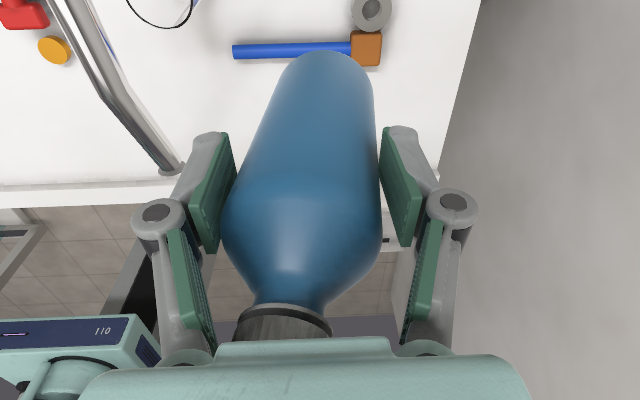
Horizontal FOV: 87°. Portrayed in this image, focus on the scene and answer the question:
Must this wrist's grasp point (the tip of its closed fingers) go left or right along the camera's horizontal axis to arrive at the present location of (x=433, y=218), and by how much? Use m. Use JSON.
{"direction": "right", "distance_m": 0.039}

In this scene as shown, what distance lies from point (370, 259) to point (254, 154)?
0.185 ft

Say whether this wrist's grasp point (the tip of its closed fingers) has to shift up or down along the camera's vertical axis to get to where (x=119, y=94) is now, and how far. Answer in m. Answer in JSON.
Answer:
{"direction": "up", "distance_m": 0.085}

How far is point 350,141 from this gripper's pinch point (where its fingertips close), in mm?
21

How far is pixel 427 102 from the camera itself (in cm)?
55.0

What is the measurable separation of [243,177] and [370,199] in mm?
44

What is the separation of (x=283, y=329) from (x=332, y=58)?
144 millimetres

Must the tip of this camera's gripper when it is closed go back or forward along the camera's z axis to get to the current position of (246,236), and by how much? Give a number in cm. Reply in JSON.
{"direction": "back", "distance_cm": 3.0}

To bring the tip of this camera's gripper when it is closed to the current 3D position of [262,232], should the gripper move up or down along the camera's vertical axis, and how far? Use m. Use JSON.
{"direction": "down", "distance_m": 0.022}

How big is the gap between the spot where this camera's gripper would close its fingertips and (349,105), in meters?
0.036

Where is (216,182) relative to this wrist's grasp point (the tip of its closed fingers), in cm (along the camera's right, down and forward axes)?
(-3.1, 0.6, -1.8)

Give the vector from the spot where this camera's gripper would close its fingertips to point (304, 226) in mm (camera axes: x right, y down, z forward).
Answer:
(1, 20, -35)

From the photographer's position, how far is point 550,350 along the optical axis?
756mm

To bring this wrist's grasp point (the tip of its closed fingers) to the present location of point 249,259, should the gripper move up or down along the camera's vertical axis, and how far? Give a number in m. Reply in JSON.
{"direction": "down", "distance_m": 0.031}

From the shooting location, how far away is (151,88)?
51.9 centimetres

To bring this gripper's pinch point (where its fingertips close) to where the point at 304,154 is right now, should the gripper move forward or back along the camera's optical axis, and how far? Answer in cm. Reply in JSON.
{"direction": "back", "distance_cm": 2.3}

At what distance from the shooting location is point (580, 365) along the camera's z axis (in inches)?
26.37

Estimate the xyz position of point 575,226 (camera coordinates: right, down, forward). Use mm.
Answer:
(507, 53, 669)

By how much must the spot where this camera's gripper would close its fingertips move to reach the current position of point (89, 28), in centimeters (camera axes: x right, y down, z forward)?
(-18.1, -12.6, 13.7)

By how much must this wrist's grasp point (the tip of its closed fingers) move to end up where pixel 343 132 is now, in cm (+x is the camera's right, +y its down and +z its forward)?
(1.4, -1.3, -0.7)
